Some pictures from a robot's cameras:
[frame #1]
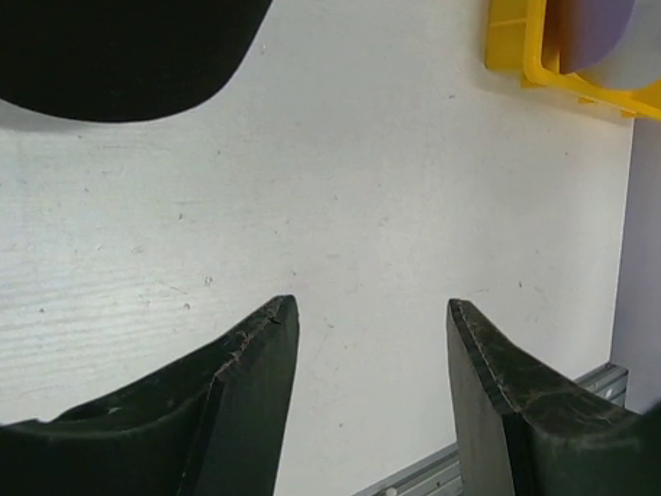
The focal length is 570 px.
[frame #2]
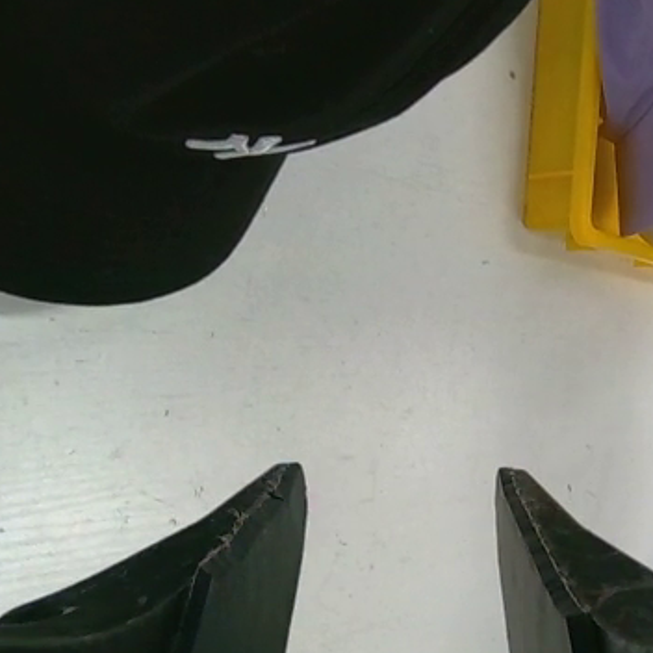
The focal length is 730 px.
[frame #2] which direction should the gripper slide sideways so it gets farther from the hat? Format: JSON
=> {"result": "left"}
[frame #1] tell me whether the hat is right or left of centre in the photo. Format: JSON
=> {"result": "left"}
